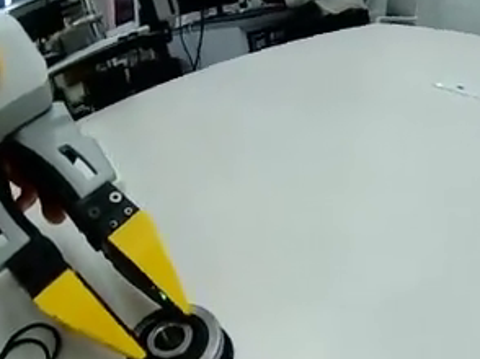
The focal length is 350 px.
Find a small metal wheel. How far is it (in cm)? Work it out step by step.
Pixel: (188, 346)
Edge pixels: (144, 349), (228, 337)
Size in pixels = √((228 − 144)² + (349 − 337)²) = 85 px
Real size ≈ 3.4 cm
Depth = focal length × real size / size in pixels = 350 × 3.4 / 85 = 14.0 cm
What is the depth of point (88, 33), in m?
3.549
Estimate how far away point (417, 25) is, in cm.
150.1
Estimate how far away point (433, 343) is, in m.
0.114
